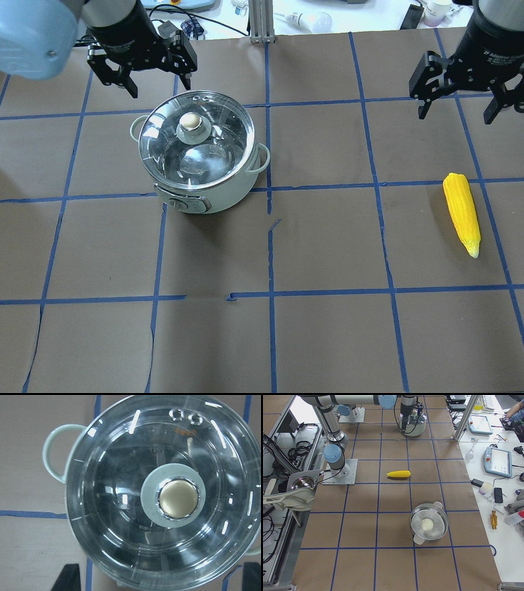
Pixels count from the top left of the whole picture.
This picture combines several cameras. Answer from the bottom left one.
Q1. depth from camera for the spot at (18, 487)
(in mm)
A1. approximately 462 mm

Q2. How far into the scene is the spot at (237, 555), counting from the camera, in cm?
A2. approximately 33.5 cm

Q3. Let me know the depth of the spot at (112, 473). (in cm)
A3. approximately 33.5 cm

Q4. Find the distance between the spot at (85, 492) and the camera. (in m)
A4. approximately 0.339 m

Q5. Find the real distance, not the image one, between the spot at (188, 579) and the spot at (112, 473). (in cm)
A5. approximately 15.8 cm

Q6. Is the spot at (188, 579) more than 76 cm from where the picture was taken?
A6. no

